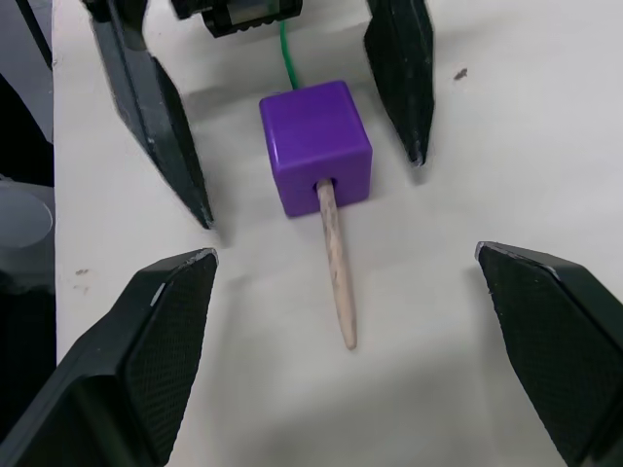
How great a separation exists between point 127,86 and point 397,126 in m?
0.081

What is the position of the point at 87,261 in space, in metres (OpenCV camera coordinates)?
(-0.075, 0.010, 0.125)

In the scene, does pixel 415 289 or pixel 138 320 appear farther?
pixel 415 289

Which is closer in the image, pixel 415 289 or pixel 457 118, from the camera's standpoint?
pixel 415 289

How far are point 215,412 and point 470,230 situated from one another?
90mm

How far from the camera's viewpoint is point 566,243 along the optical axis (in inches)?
4.41

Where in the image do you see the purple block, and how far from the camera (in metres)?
[316, 146], 0.106 metres

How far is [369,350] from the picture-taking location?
0.104 m

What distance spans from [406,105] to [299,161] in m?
0.038

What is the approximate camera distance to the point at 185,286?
0.080 m

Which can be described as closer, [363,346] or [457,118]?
[363,346]

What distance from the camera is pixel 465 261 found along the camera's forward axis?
0.369ft

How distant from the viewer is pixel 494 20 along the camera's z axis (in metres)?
0.156

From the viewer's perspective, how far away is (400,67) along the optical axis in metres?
0.113

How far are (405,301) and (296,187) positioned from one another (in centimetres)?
4.5

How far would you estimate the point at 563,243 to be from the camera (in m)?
0.112

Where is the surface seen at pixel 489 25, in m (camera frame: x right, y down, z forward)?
(0.073, -0.085, 0.155)

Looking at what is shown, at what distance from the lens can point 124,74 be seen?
105mm
